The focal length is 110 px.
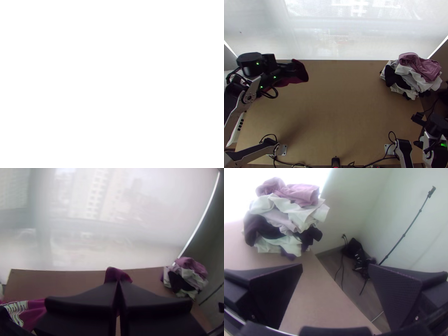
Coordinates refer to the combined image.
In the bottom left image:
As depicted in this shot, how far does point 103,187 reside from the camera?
44.5 cm

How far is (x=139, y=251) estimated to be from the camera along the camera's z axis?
2.632ft

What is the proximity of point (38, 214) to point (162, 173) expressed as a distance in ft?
2.324

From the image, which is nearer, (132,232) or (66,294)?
(66,294)

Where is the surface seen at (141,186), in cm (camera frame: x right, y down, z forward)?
(15.2, -35.1, 48.4)

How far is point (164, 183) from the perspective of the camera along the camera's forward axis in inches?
19.36

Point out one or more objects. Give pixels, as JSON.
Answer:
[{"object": "t-shirt", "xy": [115, 274]}]

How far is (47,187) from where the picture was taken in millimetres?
357

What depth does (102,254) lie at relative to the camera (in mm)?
711

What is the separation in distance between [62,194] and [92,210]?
0.567 feet

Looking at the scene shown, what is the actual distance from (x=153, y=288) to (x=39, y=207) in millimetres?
780

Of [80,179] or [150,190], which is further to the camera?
[150,190]

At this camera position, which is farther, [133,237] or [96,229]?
[133,237]

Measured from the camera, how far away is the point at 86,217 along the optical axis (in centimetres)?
52.1

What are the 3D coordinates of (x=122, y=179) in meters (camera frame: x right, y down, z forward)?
(0.047, -0.354, 0.437)

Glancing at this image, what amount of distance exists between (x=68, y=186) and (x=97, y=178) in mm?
137

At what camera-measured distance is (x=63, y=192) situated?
404 millimetres

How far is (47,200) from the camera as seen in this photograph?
0.397m
